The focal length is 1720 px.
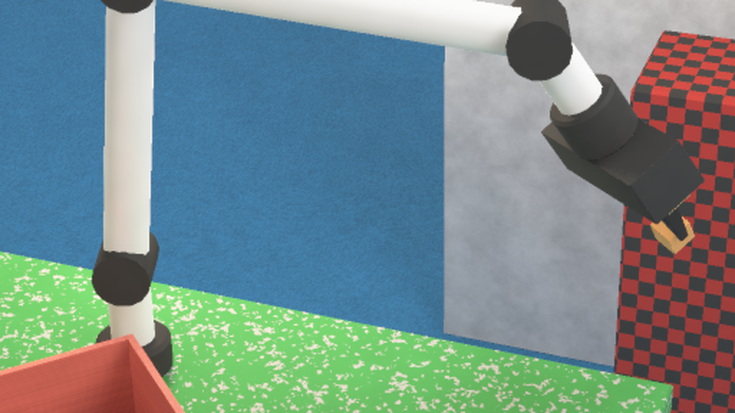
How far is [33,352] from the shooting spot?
160.8 cm

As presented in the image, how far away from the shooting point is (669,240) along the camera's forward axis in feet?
4.836

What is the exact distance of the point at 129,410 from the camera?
1447 millimetres

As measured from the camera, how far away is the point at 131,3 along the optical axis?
136.9 centimetres

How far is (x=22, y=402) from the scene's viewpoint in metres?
1.394

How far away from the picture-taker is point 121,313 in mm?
1531

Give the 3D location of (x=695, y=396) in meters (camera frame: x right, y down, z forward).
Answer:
(0.440, 0.255, 2.329)

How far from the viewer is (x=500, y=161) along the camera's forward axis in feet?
9.791

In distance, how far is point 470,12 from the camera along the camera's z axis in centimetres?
135.6

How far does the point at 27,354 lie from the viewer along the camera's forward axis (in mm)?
1604
